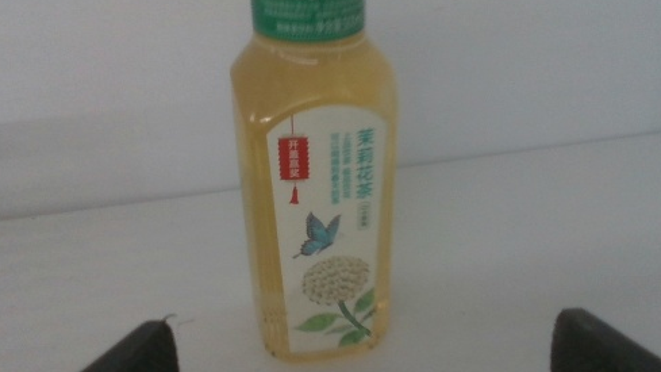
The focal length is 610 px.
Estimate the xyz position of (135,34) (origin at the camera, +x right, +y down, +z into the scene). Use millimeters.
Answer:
(-108, -84, 348)

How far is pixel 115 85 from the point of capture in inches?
14.21

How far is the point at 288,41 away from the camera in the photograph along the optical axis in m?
0.208

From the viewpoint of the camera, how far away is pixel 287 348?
0.271m

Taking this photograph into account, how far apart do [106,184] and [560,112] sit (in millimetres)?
316

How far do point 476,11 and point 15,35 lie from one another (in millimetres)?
265

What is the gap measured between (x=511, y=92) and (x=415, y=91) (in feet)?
0.233

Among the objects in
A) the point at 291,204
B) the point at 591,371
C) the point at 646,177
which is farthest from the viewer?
the point at 646,177

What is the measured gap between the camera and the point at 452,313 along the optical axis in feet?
0.998

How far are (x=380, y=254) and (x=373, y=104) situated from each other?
0.234ft

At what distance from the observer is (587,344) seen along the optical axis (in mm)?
100

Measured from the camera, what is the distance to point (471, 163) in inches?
17.39

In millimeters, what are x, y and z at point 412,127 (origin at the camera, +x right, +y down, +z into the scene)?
(57, -40, 420)

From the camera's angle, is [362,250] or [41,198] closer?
[362,250]

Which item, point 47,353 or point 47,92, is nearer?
point 47,353

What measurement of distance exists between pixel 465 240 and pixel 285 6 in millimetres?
204

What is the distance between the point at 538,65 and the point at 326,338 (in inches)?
10.00

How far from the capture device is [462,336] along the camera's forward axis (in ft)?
0.953

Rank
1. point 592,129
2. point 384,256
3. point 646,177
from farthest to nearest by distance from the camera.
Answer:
point 592,129 → point 646,177 → point 384,256

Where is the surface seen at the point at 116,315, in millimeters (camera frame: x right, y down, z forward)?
(-106, 65, 305)

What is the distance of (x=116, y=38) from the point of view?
0.347 m

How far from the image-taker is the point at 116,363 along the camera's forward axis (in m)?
0.097

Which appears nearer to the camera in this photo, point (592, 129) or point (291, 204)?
point (291, 204)
